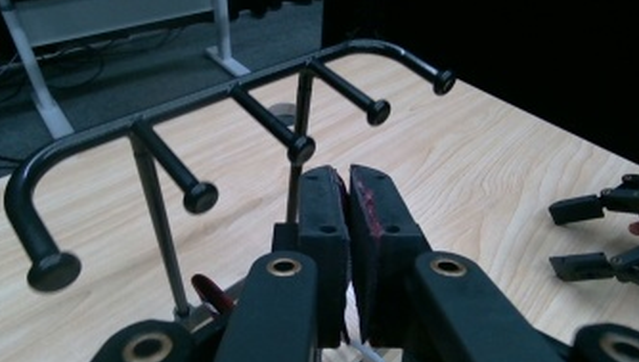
**Question:** Of the point at (x=102, y=322) and the point at (x=557, y=301), which sits deeper in the scene?
**Answer:** The point at (x=557, y=301).

**Question:** Estimate how far from the lens the point at (x=154, y=280) is.
**Answer:** 32.0 cm.

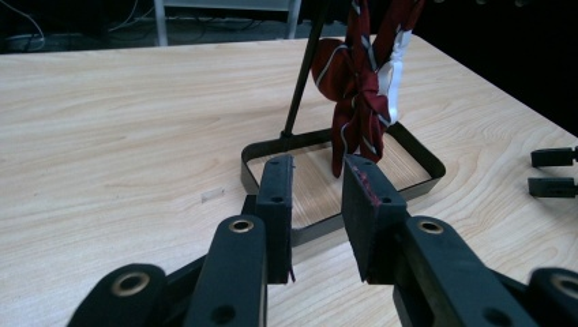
**Question:** Of the point at (x=149, y=119) and the point at (x=26, y=289), which sits deeper in the scene?
**Answer:** The point at (x=149, y=119).

**Question:** Estimate how far from the lens the point at (x=470, y=136) is.
**Answer:** 41.4 cm.

